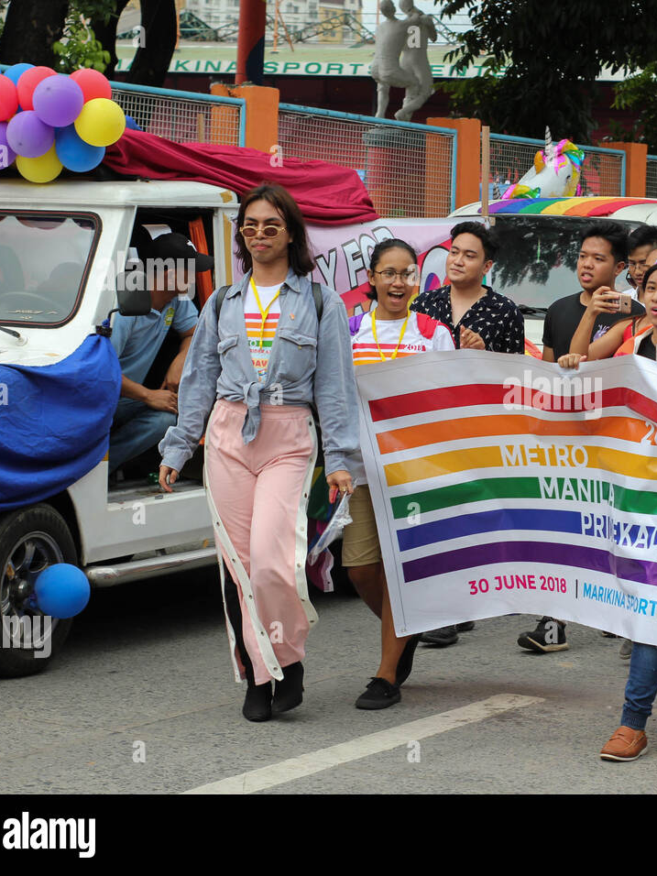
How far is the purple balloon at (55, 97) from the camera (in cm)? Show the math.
Edges: (58, 73), (58, 128)
Actual size: about 25.2 cm
Size in pixels = 128 - 73 = 55 px
Focal length: about 1530 px
Distance from the camera = focal length * actual size / size in pixels = 1530 * 25.2 / 55 = 701.0 cm
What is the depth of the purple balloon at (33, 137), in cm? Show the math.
Edges: (5, 134), (54, 134)
Actual size: about 22.6 cm
Size in pixels = 54 - 5 = 49 px
Distance from the camera = focal length * actual size / size in pixels = 1530 * 22.6 / 49 = 705.7 cm
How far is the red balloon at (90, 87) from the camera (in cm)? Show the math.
Edges: (70, 78), (107, 78)
Actual size: about 17.4 cm
Size in pixels = 107 - 70 = 37 px
Distance from the camera = focal length * actual size / size in pixels = 1530 * 17.4 / 37 = 719.5 cm
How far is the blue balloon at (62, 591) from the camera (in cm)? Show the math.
Edges: (33, 590), (90, 590)
Actual size: about 24.6 cm
Size in pixels = 90 - 33 = 57 px
Distance from the camera = focal length * actual size / size in pixels = 1530 * 24.6 / 57 = 660.3 cm
